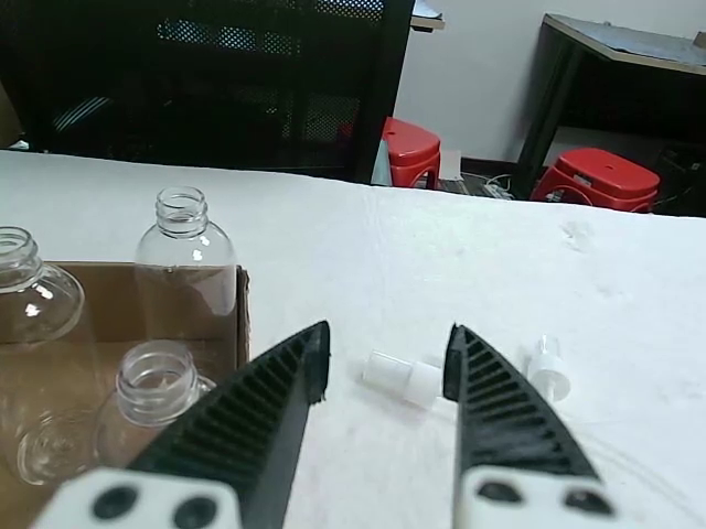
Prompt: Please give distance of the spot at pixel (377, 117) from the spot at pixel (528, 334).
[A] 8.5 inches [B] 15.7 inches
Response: B

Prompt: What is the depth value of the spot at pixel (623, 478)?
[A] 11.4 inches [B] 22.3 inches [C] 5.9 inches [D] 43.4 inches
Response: A

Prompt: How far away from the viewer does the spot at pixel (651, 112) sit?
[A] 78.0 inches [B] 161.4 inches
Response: A

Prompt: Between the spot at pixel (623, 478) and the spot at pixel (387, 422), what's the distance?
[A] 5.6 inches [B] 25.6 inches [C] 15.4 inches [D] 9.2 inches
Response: A

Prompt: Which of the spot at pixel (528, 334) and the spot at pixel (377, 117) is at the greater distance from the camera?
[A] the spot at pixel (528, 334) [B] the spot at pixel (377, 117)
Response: B

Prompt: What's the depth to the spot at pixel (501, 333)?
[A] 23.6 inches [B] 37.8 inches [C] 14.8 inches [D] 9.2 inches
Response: C

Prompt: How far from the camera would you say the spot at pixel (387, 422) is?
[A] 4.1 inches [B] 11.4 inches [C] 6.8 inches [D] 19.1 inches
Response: B

